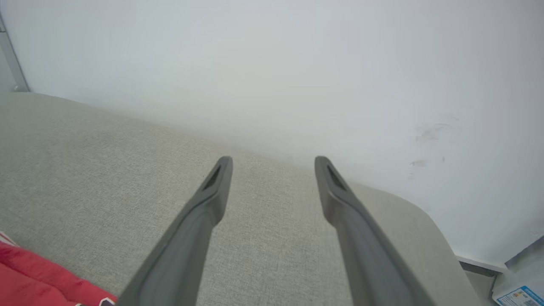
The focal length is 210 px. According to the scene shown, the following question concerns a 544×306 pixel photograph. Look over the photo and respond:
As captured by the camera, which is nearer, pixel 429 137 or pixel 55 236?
pixel 55 236

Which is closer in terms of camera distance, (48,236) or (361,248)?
(361,248)

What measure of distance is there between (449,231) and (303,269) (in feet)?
2.315

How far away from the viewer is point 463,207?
625 millimetres

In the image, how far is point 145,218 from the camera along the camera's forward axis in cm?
27.6

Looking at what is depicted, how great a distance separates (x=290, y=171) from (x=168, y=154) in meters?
0.246

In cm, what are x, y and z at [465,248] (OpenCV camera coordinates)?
(68.6, 34.5, 70.0)

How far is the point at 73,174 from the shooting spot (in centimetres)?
30.7

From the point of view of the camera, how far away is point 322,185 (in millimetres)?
92

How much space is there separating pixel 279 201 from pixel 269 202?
0.020 metres

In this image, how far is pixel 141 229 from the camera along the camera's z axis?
0.262 m

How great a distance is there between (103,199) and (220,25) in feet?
1.504

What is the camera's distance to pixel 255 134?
0.638 metres

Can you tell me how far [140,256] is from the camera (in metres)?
0.235

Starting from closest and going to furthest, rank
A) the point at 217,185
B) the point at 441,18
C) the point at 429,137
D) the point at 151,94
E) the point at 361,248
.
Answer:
the point at 361,248 → the point at 217,185 → the point at 441,18 → the point at 429,137 → the point at 151,94

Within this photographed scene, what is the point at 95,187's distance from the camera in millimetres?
297

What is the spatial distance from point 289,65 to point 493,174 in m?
0.645

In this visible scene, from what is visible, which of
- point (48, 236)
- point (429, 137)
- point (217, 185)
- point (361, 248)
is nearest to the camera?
point (361, 248)

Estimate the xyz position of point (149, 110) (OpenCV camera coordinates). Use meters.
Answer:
(-0.398, -0.133, 0.676)

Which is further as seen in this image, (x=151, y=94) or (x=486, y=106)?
(x=151, y=94)

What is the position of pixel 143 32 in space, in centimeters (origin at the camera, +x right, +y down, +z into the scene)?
(-35.0, -32.6, 56.0)

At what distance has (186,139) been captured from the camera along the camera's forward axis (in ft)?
1.532

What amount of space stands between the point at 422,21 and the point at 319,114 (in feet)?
0.973
